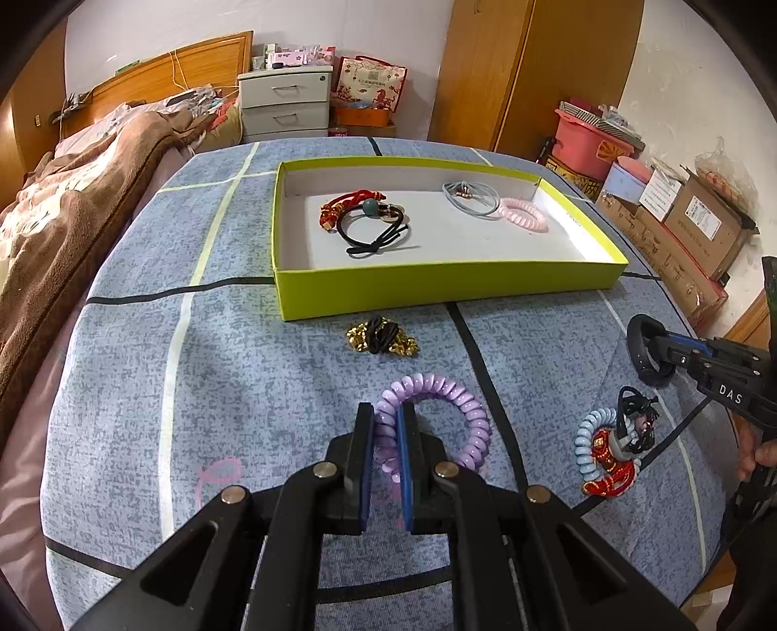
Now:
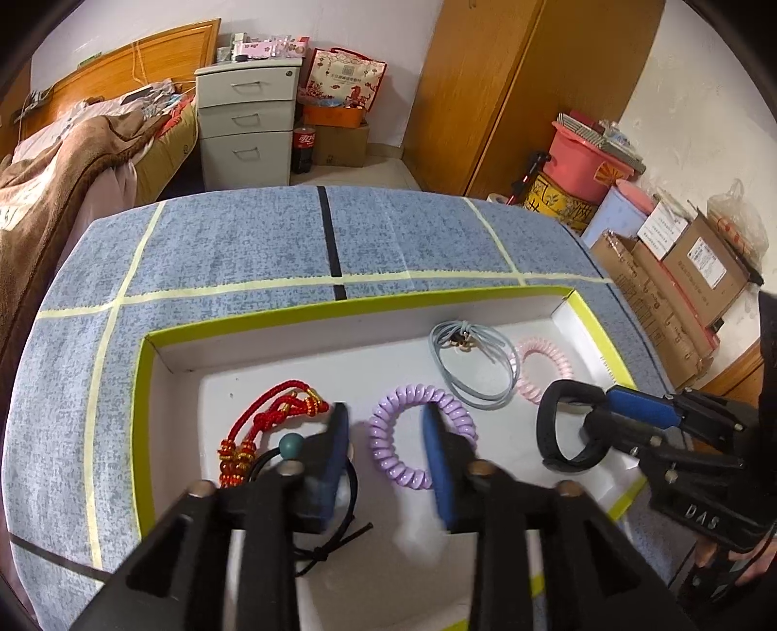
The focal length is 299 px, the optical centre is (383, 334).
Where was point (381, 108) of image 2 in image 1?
[405, 109]
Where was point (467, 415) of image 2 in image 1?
[469, 214]
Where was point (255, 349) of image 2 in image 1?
[344, 179]
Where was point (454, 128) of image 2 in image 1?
[471, 122]
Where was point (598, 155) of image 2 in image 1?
[597, 134]
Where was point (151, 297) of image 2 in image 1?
[266, 173]
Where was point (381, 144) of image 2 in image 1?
hidden
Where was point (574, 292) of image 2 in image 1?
[543, 180]
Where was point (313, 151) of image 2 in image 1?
hidden
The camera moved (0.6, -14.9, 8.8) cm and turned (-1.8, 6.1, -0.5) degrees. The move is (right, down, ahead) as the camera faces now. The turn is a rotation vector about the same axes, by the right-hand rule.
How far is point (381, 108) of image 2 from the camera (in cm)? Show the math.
In image 1: (405, 109)
Lens distortion: too large to triangulate
Depth by eye ≈ 126.9 cm
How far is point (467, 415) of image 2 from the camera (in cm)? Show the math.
In image 1: (469, 214)
Lens distortion: too large to triangulate
Depth by eye ≈ 14.5 cm
